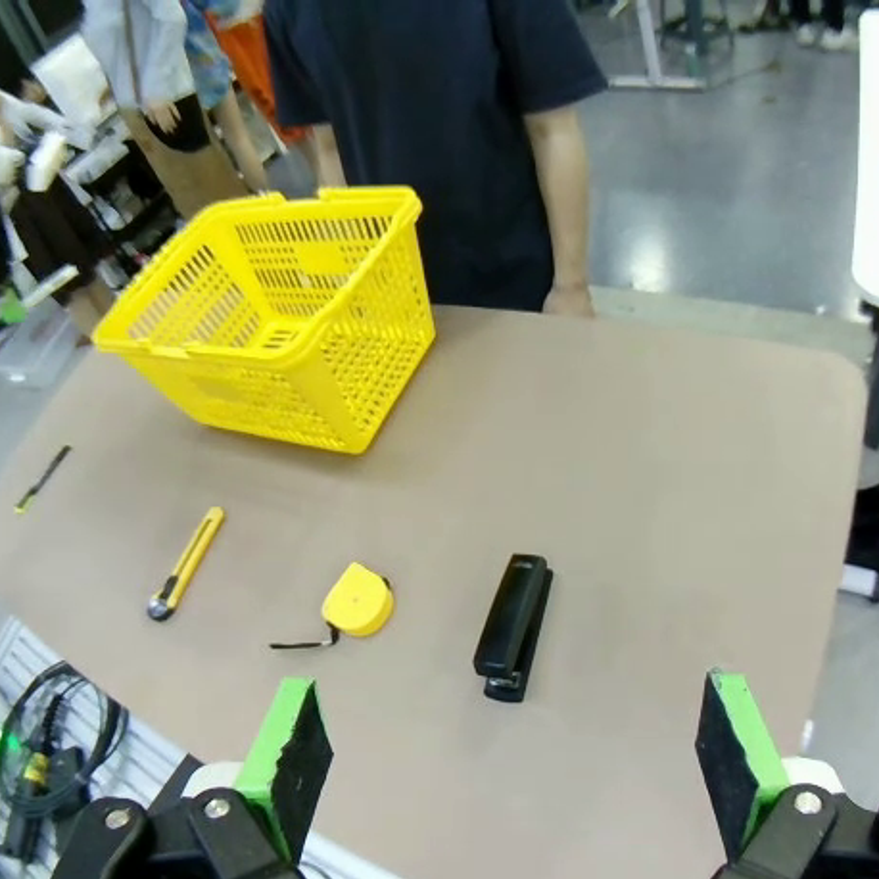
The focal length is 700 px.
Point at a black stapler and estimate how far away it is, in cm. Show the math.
Location: (515, 618)
Edge pixels: (493, 699), (528, 555)
Apparent size = sqrt((528 - 493)^2 + (699 - 555)^2) = 148 px
Physical size ≈ 12.0 cm
Distance = focal length * physical size / apparent size = 700 * 12.0 / 148 = 56.8 cm
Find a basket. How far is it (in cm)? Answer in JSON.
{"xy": [281, 317], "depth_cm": 91.2}
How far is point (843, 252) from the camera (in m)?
2.070
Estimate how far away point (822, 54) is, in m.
2.972
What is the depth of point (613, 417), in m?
0.682
